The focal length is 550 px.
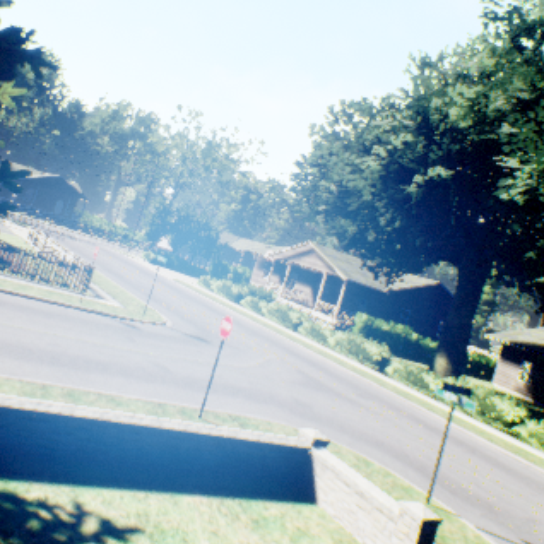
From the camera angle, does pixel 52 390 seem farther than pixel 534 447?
No

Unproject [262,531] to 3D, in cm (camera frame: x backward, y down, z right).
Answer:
(-896, 377, -23)

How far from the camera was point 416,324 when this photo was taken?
52.0 metres

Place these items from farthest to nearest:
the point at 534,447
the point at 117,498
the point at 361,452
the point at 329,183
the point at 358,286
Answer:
1. the point at 358,286
2. the point at 329,183
3. the point at 534,447
4. the point at 361,452
5. the point at 117,498

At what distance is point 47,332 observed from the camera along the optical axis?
1536cm

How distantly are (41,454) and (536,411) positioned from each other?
37.4 m

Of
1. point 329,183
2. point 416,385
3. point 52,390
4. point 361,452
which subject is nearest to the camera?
point 52,390

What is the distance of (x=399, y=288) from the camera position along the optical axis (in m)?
49.1

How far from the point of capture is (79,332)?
16.7 metres

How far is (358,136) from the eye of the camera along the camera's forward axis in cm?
3128

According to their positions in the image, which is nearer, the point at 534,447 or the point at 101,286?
the point at 534,447

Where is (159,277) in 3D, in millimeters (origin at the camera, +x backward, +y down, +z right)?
(-43692, 346, -9152)

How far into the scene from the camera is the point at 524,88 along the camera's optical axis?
97.0 ft

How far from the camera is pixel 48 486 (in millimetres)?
7714

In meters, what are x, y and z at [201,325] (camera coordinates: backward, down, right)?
(-26.55, 2.43, -3.52)

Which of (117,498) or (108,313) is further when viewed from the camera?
(108,313)

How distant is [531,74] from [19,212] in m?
57.7

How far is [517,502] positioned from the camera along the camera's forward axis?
52.2ft

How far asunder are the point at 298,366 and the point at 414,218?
10312 millimetres

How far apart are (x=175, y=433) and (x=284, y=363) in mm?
14947

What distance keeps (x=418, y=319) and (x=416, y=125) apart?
26093mm

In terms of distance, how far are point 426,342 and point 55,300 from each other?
112ft

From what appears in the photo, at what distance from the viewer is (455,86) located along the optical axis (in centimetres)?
2872
